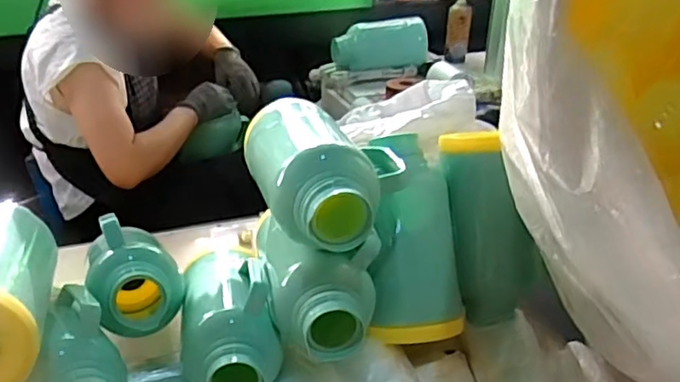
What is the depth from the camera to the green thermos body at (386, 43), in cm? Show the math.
Edges: (330, 48), (428, 41)
Physical span across the view ≈ 25.9 cm
Span in the image = √((428 - 330)² + (48 - 41)²) = 98 px
Focal length ≈ 600 px
Distance = focal length × physical span / span in the image = 600 × 25.9 / 98 = 158.6 cm
